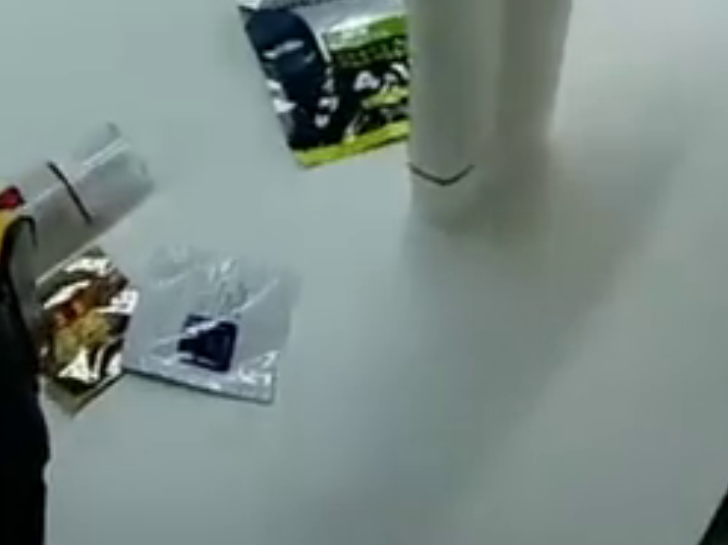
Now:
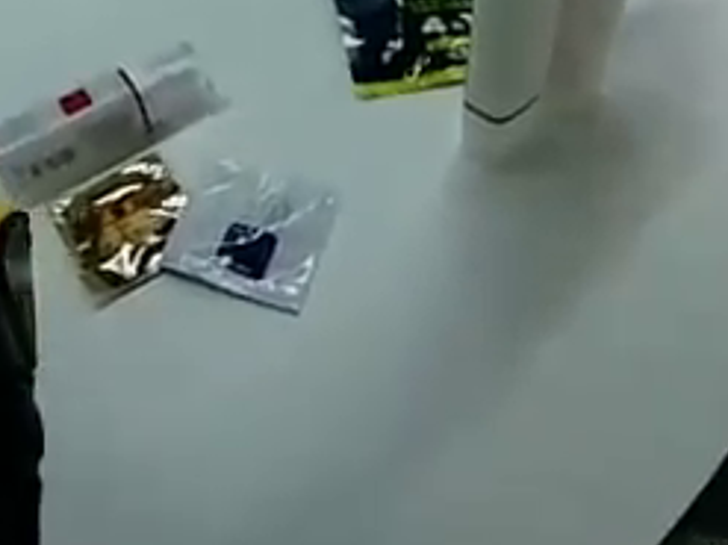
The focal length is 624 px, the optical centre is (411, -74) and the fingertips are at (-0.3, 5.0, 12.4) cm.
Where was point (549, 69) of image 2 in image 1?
[495, 126]
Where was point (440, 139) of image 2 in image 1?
[388, 205]
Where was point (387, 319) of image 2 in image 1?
[362, 399]
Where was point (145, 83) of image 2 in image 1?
[77, 176]
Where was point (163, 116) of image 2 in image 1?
[100, 207]
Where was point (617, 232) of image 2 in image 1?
[584, 283]
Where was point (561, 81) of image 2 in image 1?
[508, 136]
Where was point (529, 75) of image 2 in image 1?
[474, 134]
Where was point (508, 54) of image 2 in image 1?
[450, 114]
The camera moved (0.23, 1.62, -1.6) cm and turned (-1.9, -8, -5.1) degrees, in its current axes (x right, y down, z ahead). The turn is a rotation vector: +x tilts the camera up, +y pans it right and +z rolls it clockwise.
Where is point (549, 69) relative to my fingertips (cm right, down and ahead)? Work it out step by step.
In image 1: (495, 126)
Lens distortion: small
Without the rotation = (495, 126) rotated by (1.9, 8, 5.1) degrees = (567, 119)
Parallax in y = 119 − 69 = 50 px
Pixels from centre = 119 − (-74) = 193 px
Depth = (focal length × move down − pixels from centre × move ahead) / parallax = (624 × 1.62 − 193 × (-1.6)) / 50 = (1010.88 − (-308.8)) / 50 = 1319.68 / 50 = 26.4 cm
Right of the camera ≈ 6.0 cm
Down from the camera ≈ 6.3 cm
From the fingertips = (right, down, depth) − fingertips = (6.0, 6.3, 26.4) − (-0.3, 5.0, 12.4) = (6.3, 1.3, 14.0) cm
Would closing now pinch that exact spot? no
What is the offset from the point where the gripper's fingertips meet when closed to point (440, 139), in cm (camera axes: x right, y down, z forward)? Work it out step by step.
In image 1: (388, 205)
Lens distortion: too large to triangulate
Depth ≈ 29.1 cm
Right of the camera ≈ 1.4 cm
Down from the camera ≈ 10.4 cm
From the fingertips = (right, down, depth) − fingertips = (1.4, 10.4, 29.1) − (-0.3, 5.0, 12.4) = (1.7, 5.4, 16.7) cm
Would closing now pinch that exact spot? no
